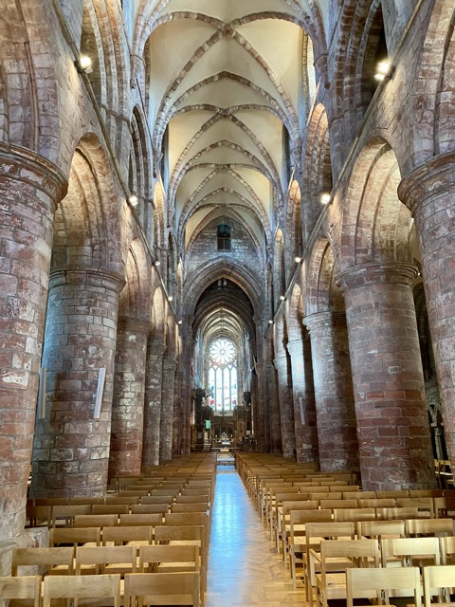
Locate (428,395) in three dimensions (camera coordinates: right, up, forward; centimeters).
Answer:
(887, -407, 2044)

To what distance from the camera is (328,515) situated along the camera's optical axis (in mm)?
5574

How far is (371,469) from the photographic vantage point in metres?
8.87

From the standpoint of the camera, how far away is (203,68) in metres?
17.5

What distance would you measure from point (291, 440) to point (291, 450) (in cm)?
46

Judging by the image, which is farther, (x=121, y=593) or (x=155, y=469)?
(x=155, y=469)

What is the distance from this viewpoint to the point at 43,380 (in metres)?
7.65

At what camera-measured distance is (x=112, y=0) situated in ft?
35.1

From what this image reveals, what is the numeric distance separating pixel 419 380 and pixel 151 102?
13180 mm

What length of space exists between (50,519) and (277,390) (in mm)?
19906

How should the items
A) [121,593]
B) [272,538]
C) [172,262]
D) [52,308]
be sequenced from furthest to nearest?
[172,262], [52,308], [272,538], [121,593]

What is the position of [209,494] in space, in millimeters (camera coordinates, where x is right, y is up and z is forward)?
(-321, -3313, 8047)

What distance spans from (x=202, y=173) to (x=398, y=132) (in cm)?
1831

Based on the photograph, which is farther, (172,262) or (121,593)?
(172,262)

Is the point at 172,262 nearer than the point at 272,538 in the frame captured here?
No

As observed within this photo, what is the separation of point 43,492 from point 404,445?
21.5ft

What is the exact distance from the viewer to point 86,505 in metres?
6.21

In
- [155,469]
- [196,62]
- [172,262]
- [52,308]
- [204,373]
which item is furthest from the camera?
[204,373]

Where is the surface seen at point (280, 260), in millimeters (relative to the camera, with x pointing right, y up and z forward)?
(2692, 2207, 23734)

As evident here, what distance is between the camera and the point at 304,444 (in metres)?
16.5

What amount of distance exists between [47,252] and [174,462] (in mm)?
14378

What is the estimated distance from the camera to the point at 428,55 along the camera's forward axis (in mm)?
6465

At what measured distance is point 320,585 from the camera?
3797mm
